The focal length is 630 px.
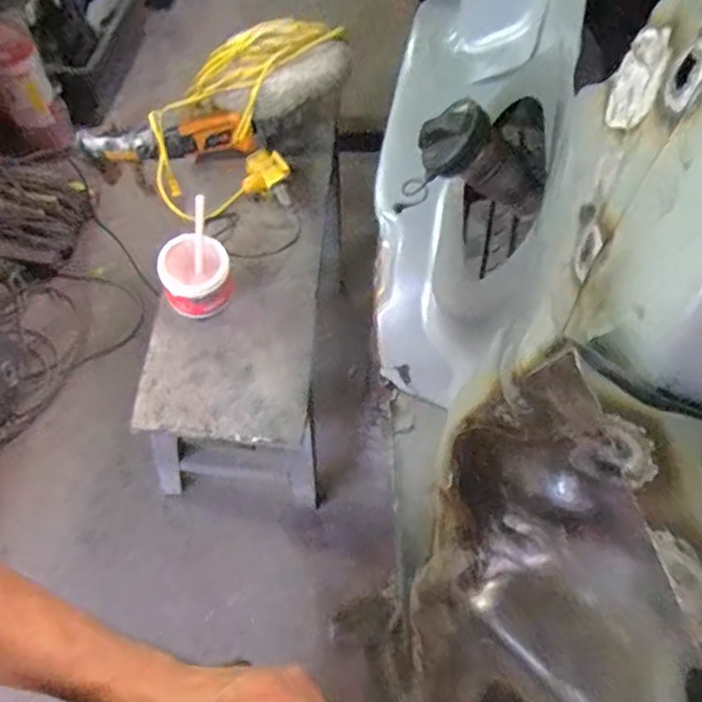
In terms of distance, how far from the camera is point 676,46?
30.3 cm

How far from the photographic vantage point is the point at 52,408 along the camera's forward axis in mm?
1537

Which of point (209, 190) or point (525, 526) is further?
point (209, 190)

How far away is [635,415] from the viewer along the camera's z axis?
0.865 ft

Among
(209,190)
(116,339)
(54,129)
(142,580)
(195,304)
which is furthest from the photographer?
(54,129)

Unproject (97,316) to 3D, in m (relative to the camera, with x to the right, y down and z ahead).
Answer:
(-0.682, -0.092, 1.653)

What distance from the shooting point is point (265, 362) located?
0.947 metres

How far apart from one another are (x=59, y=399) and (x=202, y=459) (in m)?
0.566

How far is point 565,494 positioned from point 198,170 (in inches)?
38.35

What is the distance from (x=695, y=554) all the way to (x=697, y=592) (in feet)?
0.046

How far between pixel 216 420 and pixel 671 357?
27.48 inches

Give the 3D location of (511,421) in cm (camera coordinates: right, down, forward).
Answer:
(8.8, 3.9, 35.4)

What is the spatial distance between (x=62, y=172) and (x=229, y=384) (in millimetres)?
1093

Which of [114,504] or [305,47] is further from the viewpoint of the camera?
[114,504]

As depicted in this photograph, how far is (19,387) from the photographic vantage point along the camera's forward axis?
150.2 cm

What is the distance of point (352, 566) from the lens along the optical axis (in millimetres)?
1370

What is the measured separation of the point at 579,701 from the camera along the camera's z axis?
38.1cm

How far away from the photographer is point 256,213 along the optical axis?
1.067m

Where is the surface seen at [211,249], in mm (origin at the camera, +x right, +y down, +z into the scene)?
(-215, -156, 961)

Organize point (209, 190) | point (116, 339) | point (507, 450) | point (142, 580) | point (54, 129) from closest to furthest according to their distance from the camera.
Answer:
point (507, 450), point (209, 190), point (142, 580), point (116, 339), point (54, 129)

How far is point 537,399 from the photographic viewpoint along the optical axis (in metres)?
0.326

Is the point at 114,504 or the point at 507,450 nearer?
the point at 507,450

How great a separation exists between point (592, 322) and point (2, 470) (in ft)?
5.317
